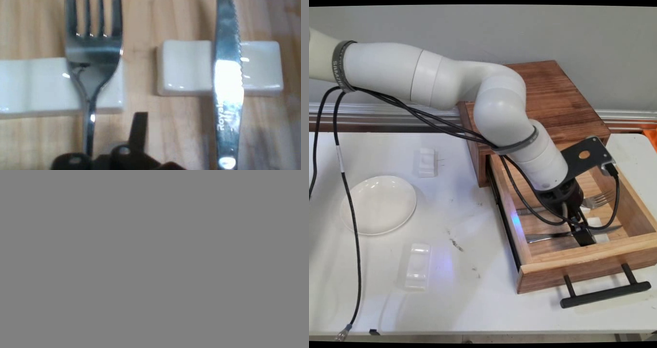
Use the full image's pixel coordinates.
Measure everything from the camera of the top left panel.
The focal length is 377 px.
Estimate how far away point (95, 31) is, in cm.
21.7
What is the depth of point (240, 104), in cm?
21.8
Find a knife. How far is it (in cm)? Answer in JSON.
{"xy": [229, 68], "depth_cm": 21.9}
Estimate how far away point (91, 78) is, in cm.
20.7
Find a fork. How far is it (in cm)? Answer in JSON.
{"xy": [92, 37], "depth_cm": 21.0}
